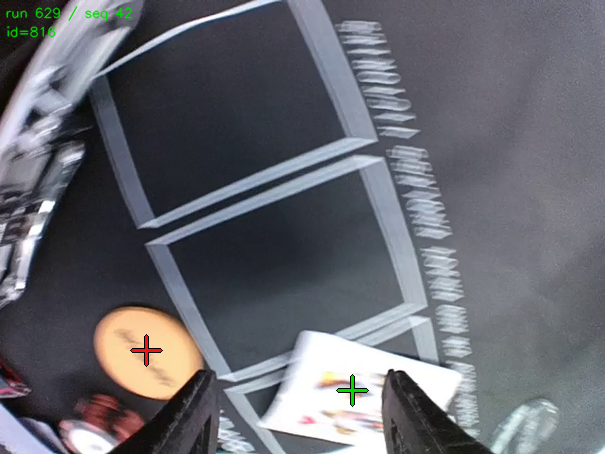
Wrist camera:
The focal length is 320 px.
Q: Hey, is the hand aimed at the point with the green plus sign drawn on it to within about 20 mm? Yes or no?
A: No.
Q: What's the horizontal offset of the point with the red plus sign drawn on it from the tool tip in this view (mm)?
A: Something like 70 mm left.
